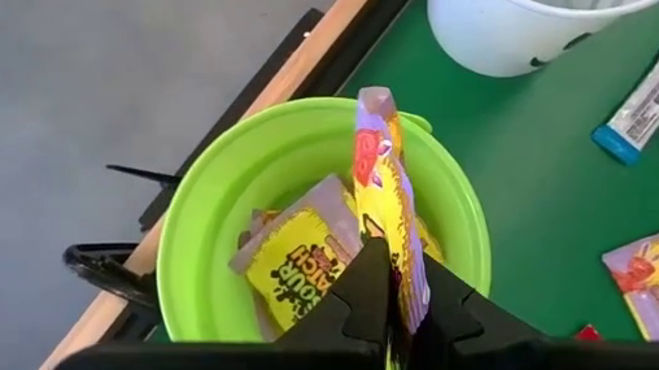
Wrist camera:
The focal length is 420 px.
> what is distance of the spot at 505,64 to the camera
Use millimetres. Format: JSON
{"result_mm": 282}
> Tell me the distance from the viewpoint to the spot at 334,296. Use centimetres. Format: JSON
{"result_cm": 7.2}
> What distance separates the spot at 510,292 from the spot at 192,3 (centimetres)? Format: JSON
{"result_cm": 127.4}
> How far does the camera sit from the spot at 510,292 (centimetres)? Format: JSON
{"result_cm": 28.5}
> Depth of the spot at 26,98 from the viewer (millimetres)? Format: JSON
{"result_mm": 1262}
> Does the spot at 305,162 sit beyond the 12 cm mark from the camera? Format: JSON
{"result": true}
